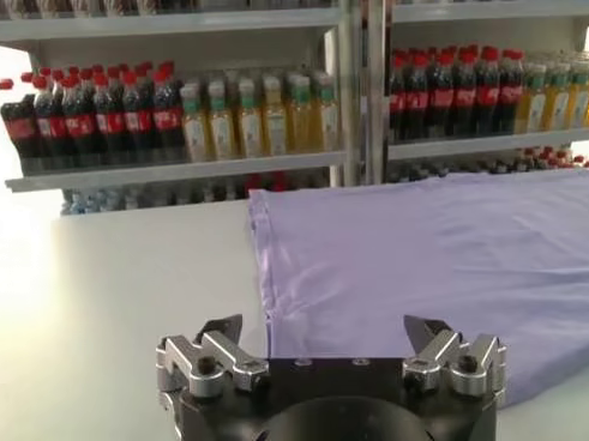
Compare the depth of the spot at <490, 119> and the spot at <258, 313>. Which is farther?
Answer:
The spot at <490, 119>
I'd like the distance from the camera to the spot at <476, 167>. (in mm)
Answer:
Roughly 1377 millimetres
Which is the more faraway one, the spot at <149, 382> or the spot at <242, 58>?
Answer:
The spot at <242, 58>
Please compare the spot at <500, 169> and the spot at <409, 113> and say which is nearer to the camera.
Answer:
The spot at <409, 113>
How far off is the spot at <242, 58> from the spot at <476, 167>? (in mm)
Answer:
Roughly 888 millimetres
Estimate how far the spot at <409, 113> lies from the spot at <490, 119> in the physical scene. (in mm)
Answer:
Roughly 248 millimetres
